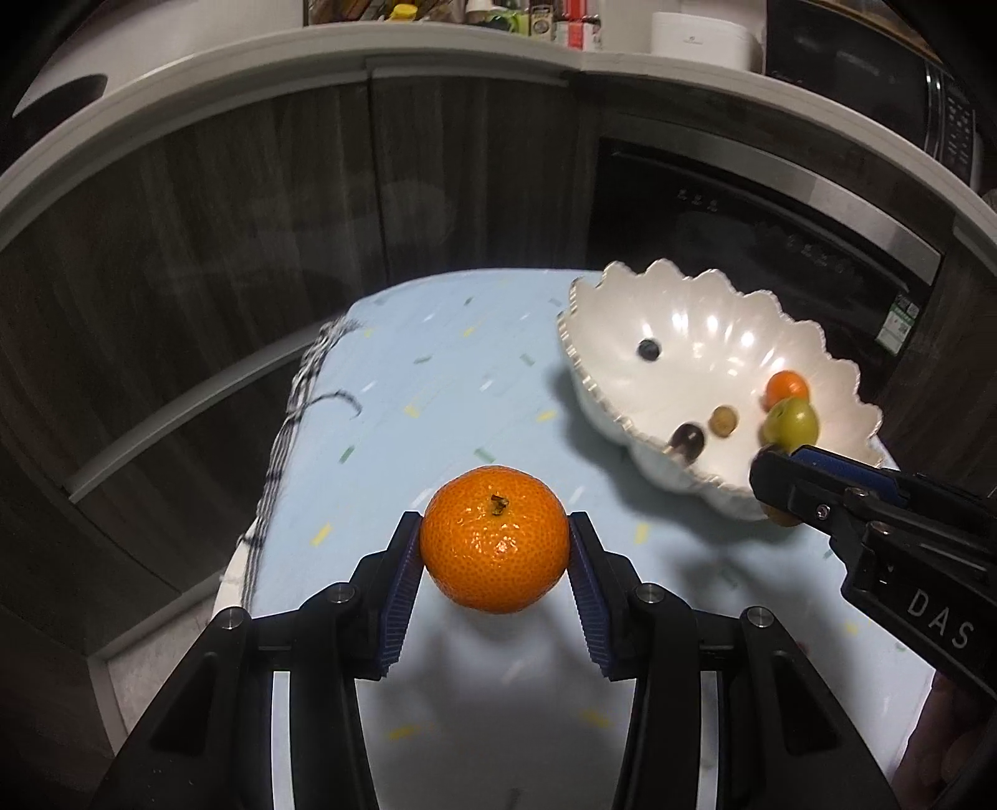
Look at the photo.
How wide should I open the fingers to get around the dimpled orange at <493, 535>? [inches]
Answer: 1.7 in.
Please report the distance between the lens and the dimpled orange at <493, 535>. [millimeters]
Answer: 97 mm.
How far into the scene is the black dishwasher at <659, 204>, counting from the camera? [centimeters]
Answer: 51.6 cm.
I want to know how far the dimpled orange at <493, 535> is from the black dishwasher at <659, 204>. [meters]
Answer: 0.637 m.
